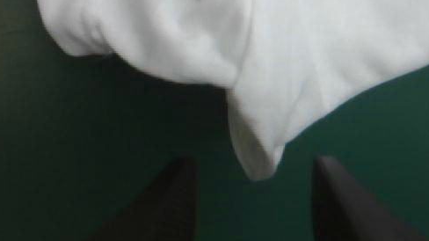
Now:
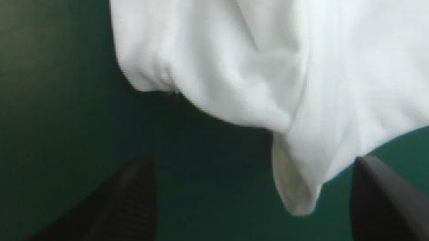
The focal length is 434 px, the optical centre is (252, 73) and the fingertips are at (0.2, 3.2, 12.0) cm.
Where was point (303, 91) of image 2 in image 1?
[249, 38]
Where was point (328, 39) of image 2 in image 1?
out of view
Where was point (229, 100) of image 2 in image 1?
[169, 56]
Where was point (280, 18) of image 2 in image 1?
out of view
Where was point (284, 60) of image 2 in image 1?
[226, 5]
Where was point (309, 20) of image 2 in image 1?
out of view
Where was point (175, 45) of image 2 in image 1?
out of view
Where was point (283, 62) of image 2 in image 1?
[225, 8]
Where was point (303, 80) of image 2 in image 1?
[248, 25]
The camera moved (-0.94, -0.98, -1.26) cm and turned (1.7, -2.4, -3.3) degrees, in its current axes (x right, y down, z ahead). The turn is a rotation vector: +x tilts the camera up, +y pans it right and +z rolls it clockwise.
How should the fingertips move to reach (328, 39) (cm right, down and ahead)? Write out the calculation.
In image 1: out of view, so can't triangulate
Depth by eye ≈ 14.9 cm
Right of the camera = (x - centre x) * depth / focal length = (328 - 252) * 14.9 / 434 = 2.6 cm
Down from the camera = (y - centre y) * depth / focal length = (39 - 73) * 14.9 / 434 = -1.2 cm
Offset = (right, down, depth) - fingertips = (2.6, -1.2, 14.9) - (0.2, 3.2, 12.0) = (2.4, -4.4, 2.9) cm
Between the fingers? no
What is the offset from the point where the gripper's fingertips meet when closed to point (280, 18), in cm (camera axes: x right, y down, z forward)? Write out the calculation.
In image 1: out of view, so can't triangulate
Depth by eye ≈ 14.0 cm
Right of the camera = (x - centre x) * depth / focal length = (280 - 252) * 14.0 / 434 = 0.9 cm
Down from the camera = (y - centre y) * depth / focal length = (18 - 73) * 14.0 / 434 = -1.8 cm
Offset = (right, down, depth) - fingertips = (0.9, -1.8, 14.0) - (0.2, 3.2, 12.0) = (0.7, -5.0, 2.0) cm
Between the fingers? no
